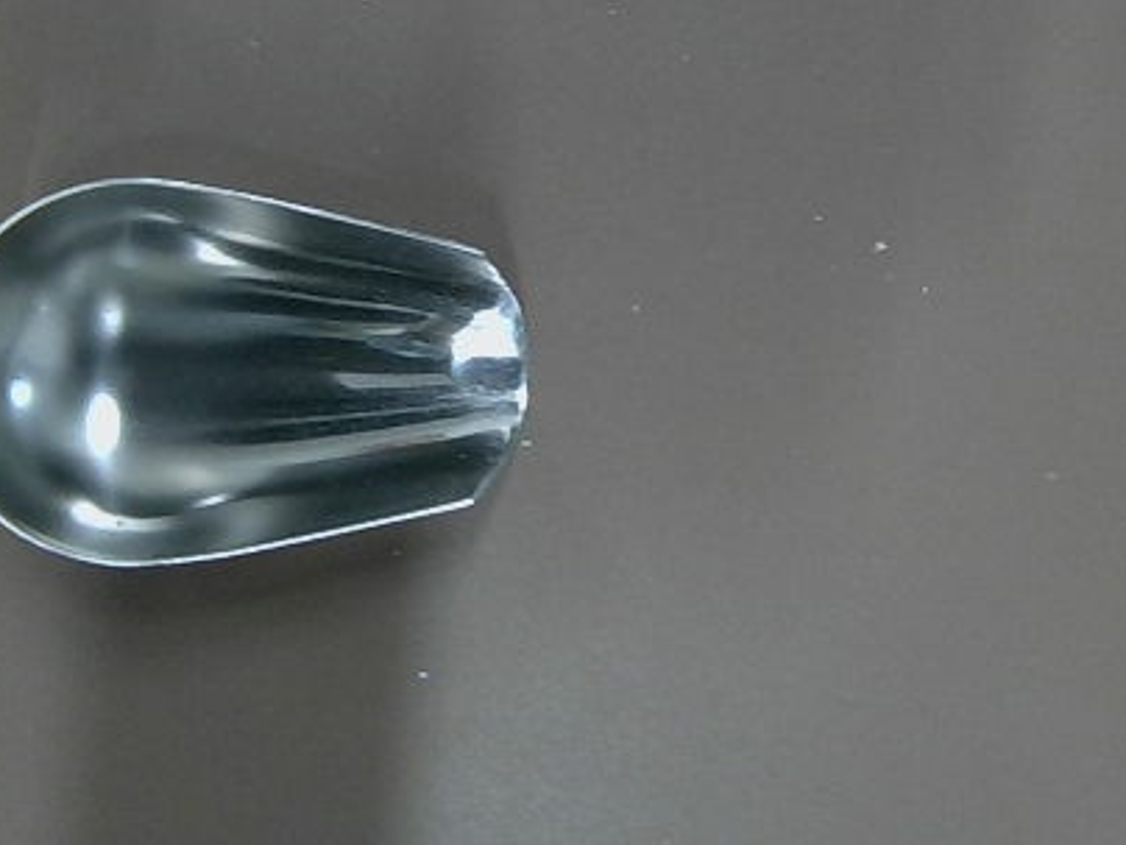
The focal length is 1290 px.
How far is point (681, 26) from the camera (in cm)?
36.3
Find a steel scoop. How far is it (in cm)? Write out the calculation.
Location: (174, 372)
Edge pixels: (110, 182), (110, 564)
Apparent size = 564 - 182 = 382 px
True size: about 9.7 cm
Distance from the camera = focal length * true size / apparent size = 1290 * 9.7 / 382 = 32.8 cm
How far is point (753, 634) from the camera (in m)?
0.36
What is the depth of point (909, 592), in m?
0.36
